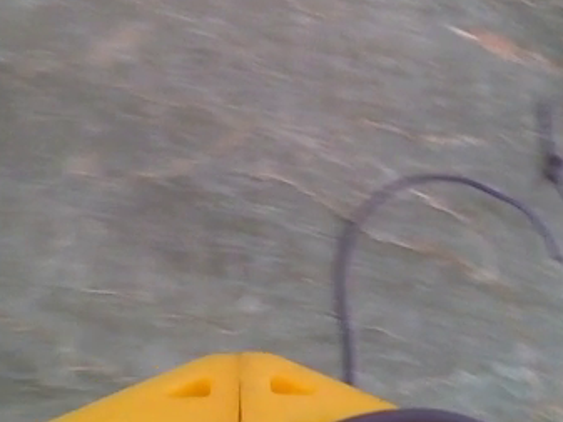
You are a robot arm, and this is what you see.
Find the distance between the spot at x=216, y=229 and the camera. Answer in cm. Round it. 21 centimetres
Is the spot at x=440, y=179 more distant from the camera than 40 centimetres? no
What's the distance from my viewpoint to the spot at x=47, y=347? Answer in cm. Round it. 19 centimetres
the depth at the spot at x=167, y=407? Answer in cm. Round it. 8 centimetres
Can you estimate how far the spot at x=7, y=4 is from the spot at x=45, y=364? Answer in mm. 114 millimetres
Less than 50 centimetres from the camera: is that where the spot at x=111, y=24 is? yes
